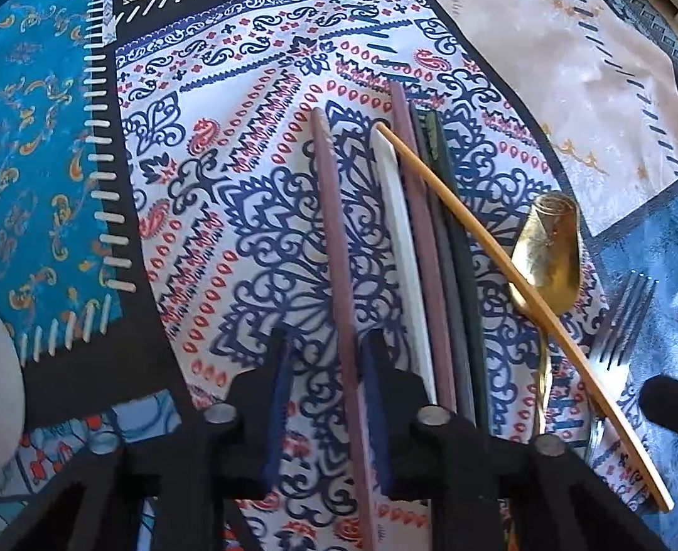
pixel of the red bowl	red bowl not visible
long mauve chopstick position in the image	x=338, y=242
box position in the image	not visible
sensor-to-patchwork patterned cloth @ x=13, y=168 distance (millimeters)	138
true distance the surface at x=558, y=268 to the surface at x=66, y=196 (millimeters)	202
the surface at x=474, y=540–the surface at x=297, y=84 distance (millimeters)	161
